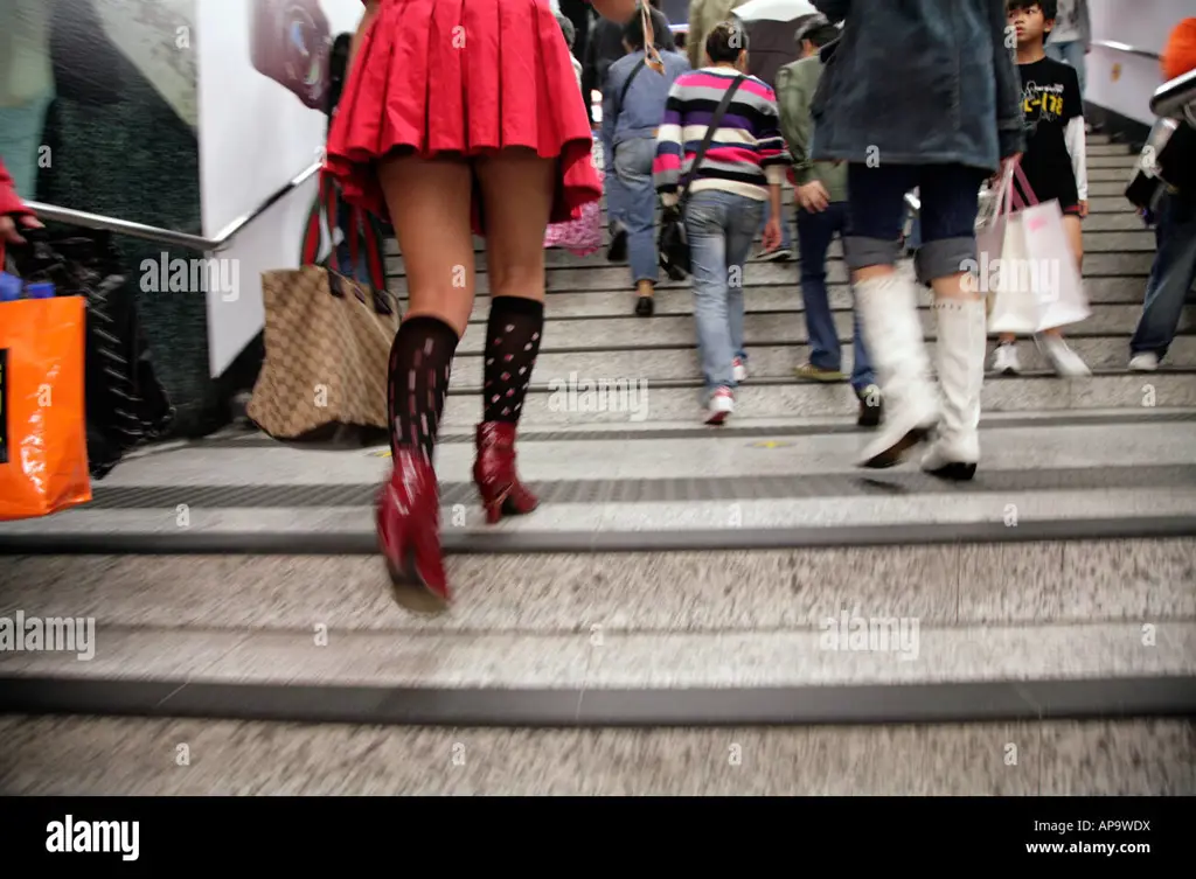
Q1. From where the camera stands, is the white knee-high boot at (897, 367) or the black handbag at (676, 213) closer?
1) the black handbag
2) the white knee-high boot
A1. 2

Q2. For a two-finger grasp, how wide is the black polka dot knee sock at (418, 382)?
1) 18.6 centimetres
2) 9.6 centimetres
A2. 2

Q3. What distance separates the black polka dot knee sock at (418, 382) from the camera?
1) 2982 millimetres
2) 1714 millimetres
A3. 2

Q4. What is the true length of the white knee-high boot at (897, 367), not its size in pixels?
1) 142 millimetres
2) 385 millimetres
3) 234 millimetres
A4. 2

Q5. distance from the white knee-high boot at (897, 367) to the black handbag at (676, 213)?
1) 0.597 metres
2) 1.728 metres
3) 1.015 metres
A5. 2

